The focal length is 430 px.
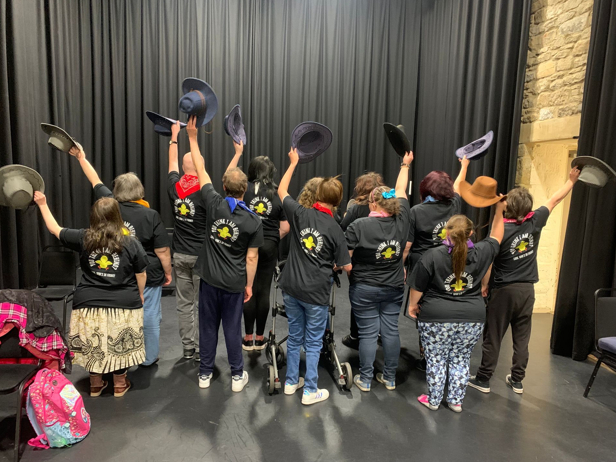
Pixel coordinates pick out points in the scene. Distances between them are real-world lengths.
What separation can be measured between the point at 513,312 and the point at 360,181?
1.52 meters

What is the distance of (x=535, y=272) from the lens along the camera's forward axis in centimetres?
307

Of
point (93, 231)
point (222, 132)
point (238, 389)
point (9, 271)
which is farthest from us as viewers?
point (222, 132)

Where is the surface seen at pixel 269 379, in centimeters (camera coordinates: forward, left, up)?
(299, 27, -104)

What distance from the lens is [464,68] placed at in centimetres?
572

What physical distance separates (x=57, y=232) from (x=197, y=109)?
1.16 m

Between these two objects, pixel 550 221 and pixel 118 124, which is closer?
pixel 550 221

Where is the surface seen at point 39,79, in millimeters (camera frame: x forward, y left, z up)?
(5045, 3170, 1789)

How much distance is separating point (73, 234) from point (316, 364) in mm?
1765

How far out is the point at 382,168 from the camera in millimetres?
7539

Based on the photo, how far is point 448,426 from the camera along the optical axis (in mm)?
2712

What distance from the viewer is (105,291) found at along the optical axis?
106 inches

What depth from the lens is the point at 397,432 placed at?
2630 millimetres

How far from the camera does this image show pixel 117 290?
2.71 m

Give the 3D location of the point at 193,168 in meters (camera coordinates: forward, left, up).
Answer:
(3.30, 0.88, 0.48)

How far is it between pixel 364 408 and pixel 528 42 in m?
4.11

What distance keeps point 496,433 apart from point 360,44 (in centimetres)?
633

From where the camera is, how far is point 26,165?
184 inches

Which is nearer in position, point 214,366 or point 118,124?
point 214,366

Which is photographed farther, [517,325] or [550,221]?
[550,221]

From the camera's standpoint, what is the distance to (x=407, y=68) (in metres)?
7.18

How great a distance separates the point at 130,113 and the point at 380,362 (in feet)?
17.2

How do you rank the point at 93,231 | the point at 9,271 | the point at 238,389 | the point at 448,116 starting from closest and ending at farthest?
the point at 93,231
the point at 238,389
the point at 9,271
the point at 448,116
